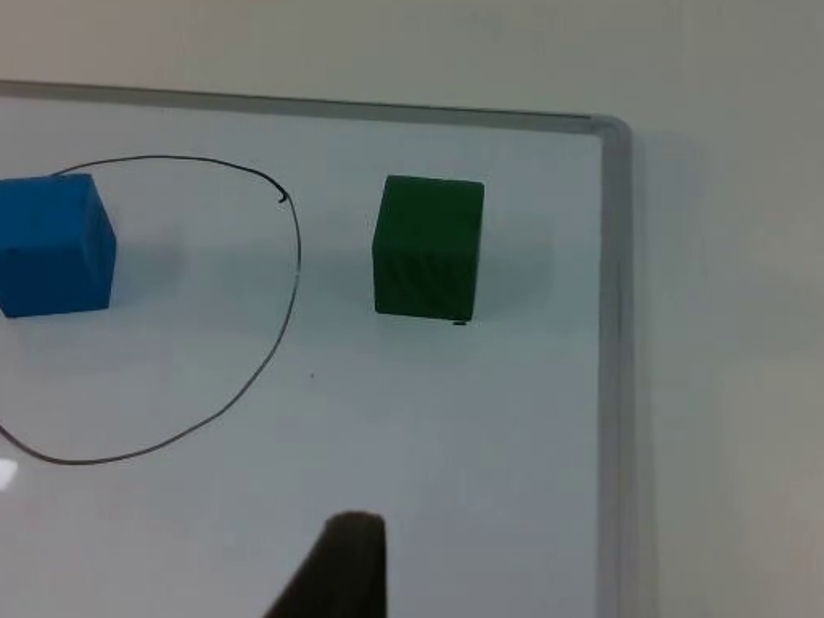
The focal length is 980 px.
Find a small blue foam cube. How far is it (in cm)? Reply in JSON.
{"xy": [45, 238], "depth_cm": 45.5}
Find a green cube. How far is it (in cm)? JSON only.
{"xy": [432, 219], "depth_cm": 45.9}
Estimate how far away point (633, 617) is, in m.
0.386
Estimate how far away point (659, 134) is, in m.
0.584
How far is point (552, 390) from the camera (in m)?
0.456
